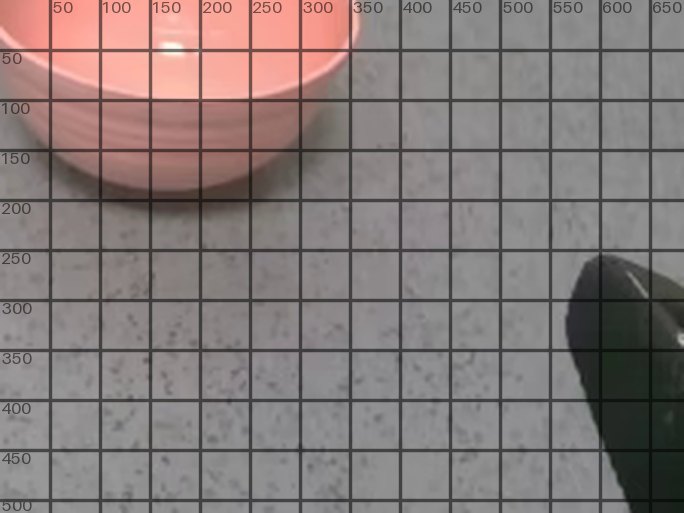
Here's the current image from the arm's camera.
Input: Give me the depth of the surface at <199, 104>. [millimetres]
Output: 341 mm
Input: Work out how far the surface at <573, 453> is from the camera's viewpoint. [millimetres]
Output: 352 mm
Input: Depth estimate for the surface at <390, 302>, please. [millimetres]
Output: 389 mm
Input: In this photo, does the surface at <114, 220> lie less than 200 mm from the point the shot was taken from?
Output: nope
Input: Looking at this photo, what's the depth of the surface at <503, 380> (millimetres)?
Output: 370 mm
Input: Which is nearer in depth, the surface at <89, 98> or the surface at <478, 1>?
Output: the surface at <89, 98>
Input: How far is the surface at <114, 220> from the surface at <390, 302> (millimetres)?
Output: 113 mm
